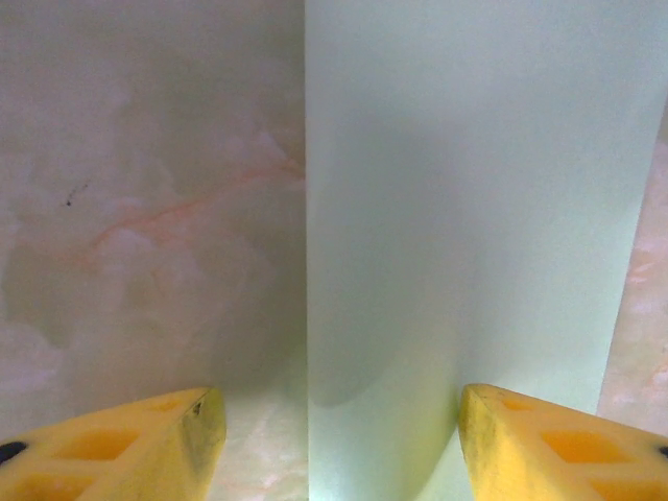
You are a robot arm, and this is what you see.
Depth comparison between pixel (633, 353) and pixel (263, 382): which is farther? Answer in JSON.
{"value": "pixel (633, 353)"}

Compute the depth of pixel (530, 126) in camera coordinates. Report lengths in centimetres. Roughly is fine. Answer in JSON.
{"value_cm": 9}

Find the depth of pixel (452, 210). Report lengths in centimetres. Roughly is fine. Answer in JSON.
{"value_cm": 9}

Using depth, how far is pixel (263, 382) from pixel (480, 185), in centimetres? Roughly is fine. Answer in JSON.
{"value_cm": 7}

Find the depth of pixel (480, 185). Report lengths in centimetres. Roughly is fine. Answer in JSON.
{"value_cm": 9}

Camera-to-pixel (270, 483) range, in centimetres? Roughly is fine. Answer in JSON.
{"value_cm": 10}

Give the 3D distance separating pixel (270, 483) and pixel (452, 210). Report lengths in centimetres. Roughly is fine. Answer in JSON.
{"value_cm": 8}

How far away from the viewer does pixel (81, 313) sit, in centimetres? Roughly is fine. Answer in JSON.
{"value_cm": 8}

